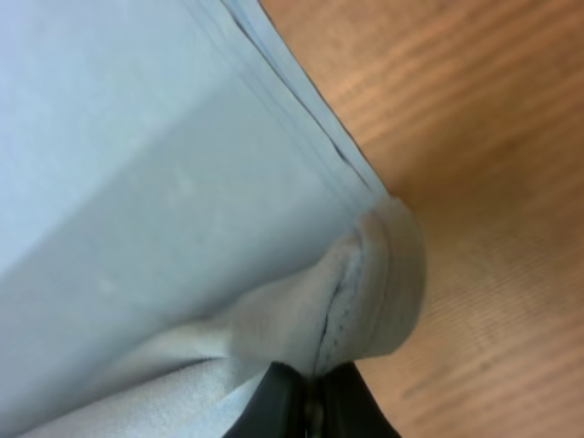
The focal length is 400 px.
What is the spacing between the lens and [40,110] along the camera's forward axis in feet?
0.775

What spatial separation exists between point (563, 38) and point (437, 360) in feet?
0.569

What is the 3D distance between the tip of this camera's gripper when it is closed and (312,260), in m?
0.127

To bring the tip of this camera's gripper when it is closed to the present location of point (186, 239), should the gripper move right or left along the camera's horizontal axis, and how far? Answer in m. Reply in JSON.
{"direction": "left", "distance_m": 0.066}

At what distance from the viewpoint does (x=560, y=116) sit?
6.90 inches

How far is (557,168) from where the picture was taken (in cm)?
18.1

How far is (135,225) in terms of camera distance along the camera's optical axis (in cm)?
24.1

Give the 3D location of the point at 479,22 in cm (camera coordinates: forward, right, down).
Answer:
(17.4, 8.6, -8.9)

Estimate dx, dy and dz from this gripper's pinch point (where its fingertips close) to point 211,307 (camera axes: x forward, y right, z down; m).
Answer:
(0.150, -0.054, 0.020)

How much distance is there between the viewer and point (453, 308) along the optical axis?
21.0cm

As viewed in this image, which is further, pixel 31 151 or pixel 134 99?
pixel 31 151

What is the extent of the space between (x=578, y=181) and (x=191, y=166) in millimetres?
198

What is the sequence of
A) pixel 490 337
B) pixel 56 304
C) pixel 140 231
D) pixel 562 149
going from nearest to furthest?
pixel 562 149, pixel 490 337, pixel 140 231, pixel 56 304

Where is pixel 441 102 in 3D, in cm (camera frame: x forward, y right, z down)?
(18.6, 7.2, -5.6)

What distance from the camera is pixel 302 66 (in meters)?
0.197

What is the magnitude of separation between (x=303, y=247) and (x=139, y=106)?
0.120 meters

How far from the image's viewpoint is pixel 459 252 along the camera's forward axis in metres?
0.202

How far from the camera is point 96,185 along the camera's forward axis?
9.47 inches

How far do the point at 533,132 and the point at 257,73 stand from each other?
13.8 cm

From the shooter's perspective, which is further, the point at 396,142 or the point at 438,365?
the point at 438,365

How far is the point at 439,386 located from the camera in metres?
0.223

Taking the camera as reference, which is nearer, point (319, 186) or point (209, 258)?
point (319, 186)

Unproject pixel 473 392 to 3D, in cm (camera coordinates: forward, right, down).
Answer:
(21.9, 10.4, 9.9)

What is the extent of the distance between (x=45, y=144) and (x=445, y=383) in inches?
10.80

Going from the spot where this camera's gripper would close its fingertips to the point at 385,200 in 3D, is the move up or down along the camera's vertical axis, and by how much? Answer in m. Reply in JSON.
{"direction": "up", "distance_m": 0.044}

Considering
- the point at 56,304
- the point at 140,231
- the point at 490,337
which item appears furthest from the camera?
the point at 56,304

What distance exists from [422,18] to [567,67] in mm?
69
